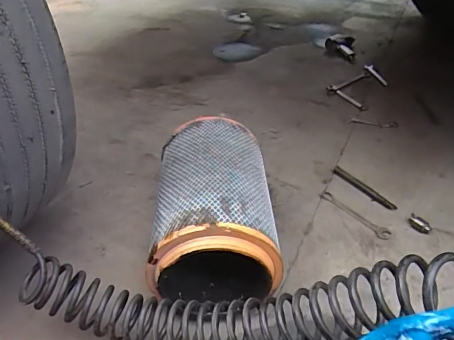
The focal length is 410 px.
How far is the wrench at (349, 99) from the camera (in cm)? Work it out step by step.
Opposite edges: (326, 87), (366, 108)
Real span across the view: about 18.9 cm
Span in the image = sqrt((366 - 326)^2 + (108 - 87)^2) = 45 px
Depth = focal length * real span / span in the image = 410 * 18.9 / 45 = 172.2 cm
